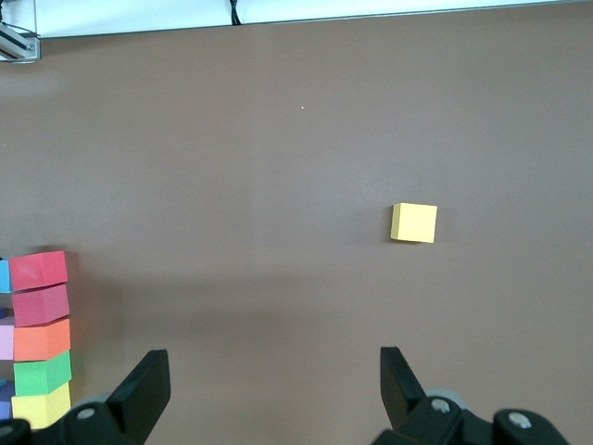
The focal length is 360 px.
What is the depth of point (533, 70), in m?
0.642
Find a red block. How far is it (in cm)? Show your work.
Location: (33, 271)
Edges: (35, 254), (40, 286)
Size in pixels = sqrt((40 - 35)^2 + (286 - 254)^2) = 32 px
Physical size ≈ 5.8 cm
Depth = focal length * physical size / size in pixels = 360 * 5.8 / 32 = 65.2 cm
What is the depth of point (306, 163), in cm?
66.8
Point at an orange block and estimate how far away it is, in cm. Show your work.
Location: (40, 342)
Edges: (38, 325), (45, 359)
Size in pixels = sqrt((45 - 38)^2 + (359 - 325)^2) = 35 px
Physical size ≈ 6.4 cm
Depth = focal length * physical size / size in pixels = 360 * 6.4 / 35 = 65.8 cm
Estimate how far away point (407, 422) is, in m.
0.100
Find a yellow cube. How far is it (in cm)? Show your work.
Location: (414, 220)
Edges: (392, 220), (434, 224)
Size in pixels = sqrt((434 - 392)^2 + (224 - 220)^2) = 42 px
Physical size ≈ 7.0 cm
Depth = focal length * physical size / size in pixels = 360 * 7.0 / 42 = 60.0 cm
